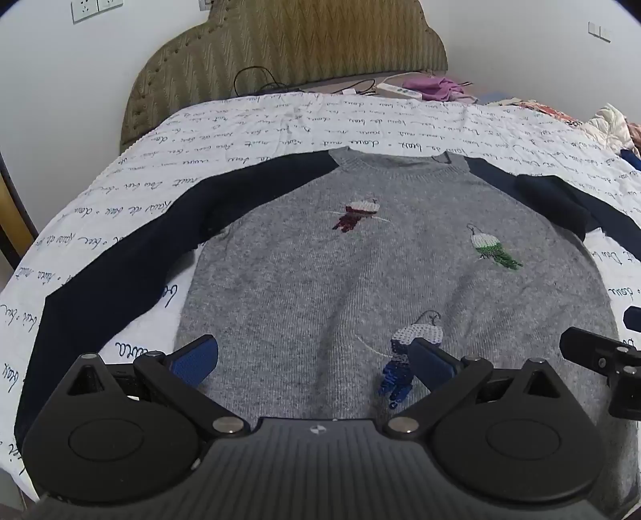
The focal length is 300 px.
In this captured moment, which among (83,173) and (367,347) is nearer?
(367,347)

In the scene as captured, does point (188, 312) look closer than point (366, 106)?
Yes

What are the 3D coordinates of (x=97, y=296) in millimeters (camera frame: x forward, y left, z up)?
(225, 207, -27)

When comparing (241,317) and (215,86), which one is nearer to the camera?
(241,317)

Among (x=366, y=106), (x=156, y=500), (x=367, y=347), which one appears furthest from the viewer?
(x=366, y=106)

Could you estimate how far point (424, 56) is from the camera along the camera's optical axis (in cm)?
147.0

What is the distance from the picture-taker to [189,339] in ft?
0.627

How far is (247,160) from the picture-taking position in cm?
41.6

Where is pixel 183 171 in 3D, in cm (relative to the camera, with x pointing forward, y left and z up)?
(40.3, 20.1, 14.5)

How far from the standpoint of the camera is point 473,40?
1433 mm

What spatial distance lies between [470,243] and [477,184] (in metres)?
0.145

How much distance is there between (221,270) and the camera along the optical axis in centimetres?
24.0

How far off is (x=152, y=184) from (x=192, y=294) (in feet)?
0.854

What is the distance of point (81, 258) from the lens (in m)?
0.267

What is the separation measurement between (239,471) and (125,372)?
63 millimetres

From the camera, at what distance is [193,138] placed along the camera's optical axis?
524mm

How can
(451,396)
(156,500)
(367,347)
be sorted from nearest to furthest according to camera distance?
1. (156,500)
2. (451,396)
3. (367,347)

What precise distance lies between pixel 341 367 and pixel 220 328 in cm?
9.0

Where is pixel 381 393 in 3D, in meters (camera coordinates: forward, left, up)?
(0.159, -0.038, -0.072)

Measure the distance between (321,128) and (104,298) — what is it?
449 millimetres

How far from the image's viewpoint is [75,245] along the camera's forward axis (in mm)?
285

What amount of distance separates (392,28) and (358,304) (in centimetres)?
169.4

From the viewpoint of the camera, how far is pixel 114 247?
0.904 feet
